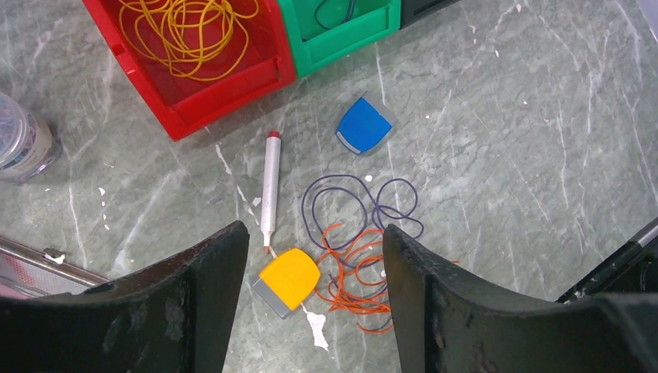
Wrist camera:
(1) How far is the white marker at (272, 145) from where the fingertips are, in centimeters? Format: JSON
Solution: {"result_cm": 17.5}
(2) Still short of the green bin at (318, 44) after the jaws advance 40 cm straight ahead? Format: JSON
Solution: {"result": false}
